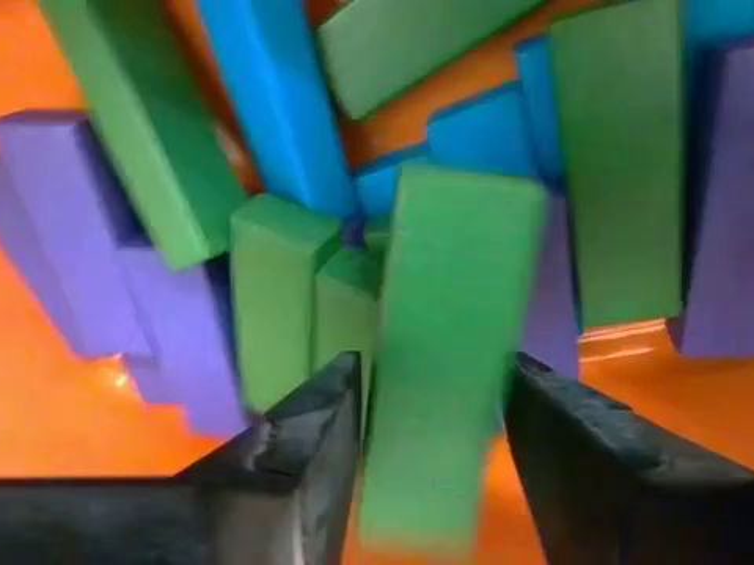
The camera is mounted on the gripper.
Distance from the fingertips to the green block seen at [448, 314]: 2.0cm.
